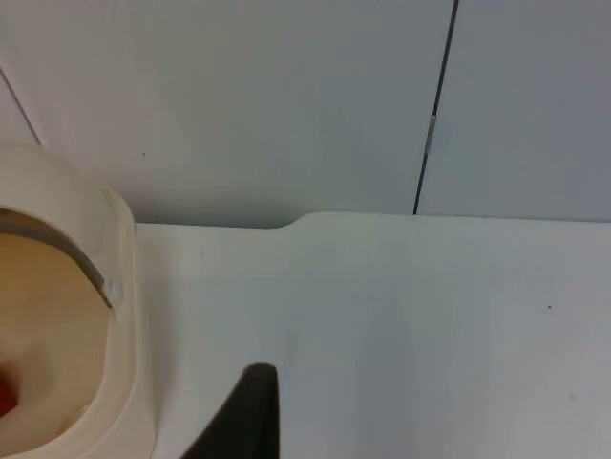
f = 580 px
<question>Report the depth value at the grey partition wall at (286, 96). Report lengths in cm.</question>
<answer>Around 54.0 cm.</answer>
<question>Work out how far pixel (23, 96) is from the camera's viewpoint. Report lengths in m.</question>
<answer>0.566 m from the camera.</answer>
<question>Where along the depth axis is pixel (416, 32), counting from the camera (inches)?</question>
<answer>18.7 in.</answer>
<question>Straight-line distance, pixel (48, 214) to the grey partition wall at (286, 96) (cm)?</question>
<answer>roughly 25.5 cm</answer>
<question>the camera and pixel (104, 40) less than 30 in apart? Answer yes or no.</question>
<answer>yes</answer>
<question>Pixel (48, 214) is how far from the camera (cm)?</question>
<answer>36.6 cm.</answer>
